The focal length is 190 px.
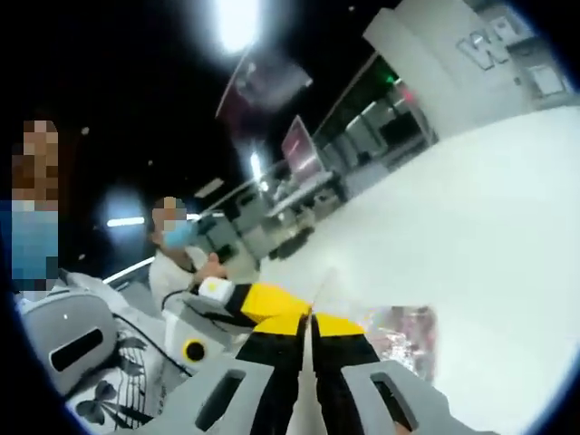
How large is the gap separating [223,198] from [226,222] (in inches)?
22.71

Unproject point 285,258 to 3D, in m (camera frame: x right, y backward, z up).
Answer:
(-0.045, -0.525, -0.094)

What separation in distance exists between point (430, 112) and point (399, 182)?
2569 millimetres

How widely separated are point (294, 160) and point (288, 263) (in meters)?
0.562

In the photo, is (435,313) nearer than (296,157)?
Yes

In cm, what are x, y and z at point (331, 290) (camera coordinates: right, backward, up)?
(4.0, -24.7, -8.9)

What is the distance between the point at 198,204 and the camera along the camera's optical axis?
4.064 metres

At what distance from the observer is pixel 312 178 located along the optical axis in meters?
0.773

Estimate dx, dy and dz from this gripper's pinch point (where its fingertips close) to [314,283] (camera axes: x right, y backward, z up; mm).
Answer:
(9, -167, -37)

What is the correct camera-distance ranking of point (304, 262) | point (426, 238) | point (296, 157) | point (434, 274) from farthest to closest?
point (296, 157), point (304, 262), point (426, 238), point (434, 274)

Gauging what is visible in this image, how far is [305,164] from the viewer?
76.7 centimetres

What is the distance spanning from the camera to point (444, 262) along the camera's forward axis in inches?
6.15

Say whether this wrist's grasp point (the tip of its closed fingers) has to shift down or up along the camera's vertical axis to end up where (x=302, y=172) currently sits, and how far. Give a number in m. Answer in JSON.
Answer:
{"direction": "up", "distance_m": 0.291}

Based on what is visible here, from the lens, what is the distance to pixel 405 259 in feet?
0.683

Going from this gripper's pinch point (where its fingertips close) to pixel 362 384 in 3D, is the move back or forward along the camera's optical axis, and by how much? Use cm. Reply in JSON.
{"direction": "back", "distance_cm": 8.2}

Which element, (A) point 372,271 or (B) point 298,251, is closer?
(A) point 372,271

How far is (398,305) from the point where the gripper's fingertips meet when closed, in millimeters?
84

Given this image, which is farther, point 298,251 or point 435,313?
point 298,251

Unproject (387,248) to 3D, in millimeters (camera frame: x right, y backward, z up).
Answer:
(126, -260, -35)

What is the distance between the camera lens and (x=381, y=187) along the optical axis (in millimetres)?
657

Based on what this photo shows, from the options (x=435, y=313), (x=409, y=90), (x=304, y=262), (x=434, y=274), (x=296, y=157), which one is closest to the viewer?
(x=435, y=313)

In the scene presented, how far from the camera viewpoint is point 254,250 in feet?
13.258

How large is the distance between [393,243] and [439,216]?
0.087 metres

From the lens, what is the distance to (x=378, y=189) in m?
0.653

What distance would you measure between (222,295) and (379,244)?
0.242 meters

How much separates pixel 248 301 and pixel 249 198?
4303 millimetres

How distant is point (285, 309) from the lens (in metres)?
0.119
